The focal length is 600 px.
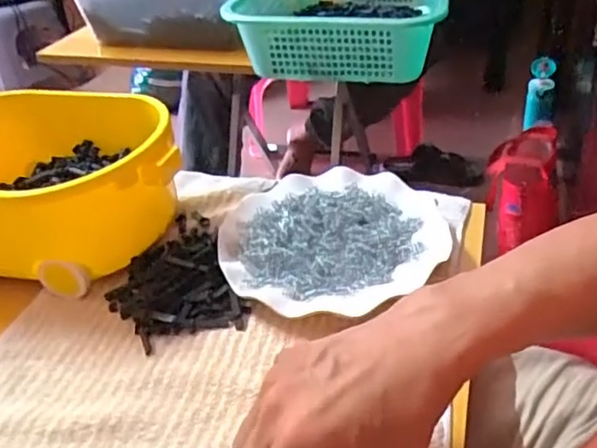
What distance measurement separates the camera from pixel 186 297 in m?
0.465

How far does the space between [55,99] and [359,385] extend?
16.92 inches

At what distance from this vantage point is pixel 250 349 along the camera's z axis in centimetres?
43.7

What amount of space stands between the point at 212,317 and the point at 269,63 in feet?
1.463

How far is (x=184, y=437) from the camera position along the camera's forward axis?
389 mm

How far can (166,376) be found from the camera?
428mm

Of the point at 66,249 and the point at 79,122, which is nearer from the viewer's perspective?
the point at 66,249

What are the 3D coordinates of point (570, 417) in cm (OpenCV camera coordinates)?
(19.2, 13.6, 41.0)

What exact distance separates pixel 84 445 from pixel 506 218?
88.4 centimetres

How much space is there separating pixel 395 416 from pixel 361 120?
117.0 cm

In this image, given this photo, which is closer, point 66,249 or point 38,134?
point 66,249

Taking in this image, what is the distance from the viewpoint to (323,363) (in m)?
0.305

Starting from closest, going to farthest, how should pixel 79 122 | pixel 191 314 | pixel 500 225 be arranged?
pixel 191 314 → pixel 79 122 → pixel 500 225

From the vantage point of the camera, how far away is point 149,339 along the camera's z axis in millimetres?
456

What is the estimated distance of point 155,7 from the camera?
1033mm

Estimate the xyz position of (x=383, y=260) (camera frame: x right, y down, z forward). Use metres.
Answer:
(0.068, 0.029, 0.475)

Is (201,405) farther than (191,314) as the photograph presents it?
No

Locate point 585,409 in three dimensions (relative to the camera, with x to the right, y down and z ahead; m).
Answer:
(0.205, 0.132, 0.413)

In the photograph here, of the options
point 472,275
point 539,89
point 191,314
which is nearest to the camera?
point 472,275

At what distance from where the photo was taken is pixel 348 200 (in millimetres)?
534

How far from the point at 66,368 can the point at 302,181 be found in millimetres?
243

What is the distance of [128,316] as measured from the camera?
47.1cm

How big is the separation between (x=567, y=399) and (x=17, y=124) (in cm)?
53.7
